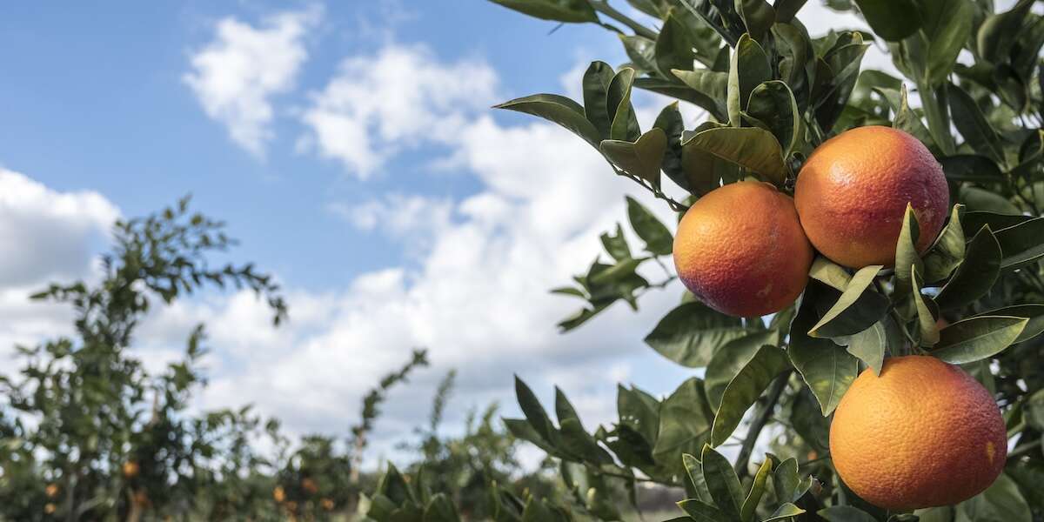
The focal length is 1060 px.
What's the distance from my viewpoint to the red blushed orange @ (870,194)? 45.9 cm.
The green leaf @ (819,356) — depth? 49.4 cm.
How much is the width of the orange @ (918,434)? 7.6 cm.
What depth would a depth sensor at the camera report for the orange @ (918,434)? 45.3 cm.
